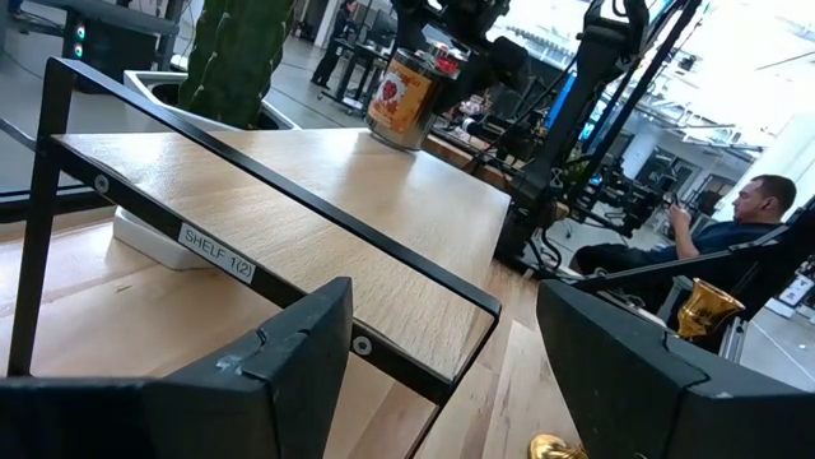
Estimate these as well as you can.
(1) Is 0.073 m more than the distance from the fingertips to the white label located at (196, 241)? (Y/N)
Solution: N
